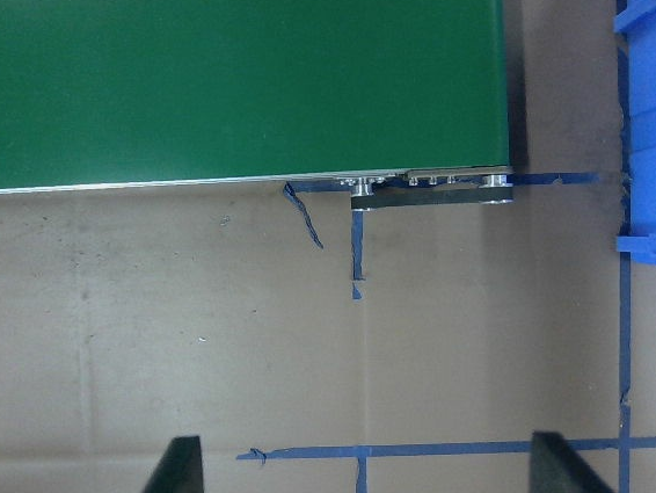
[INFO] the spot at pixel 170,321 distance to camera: 48.2 cm
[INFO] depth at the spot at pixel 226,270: 48.1 cm
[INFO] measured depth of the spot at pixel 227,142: 40.8 cm
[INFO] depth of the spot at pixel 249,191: 47.8 cm
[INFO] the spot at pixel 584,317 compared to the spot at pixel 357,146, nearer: the spot at pixel 357,146
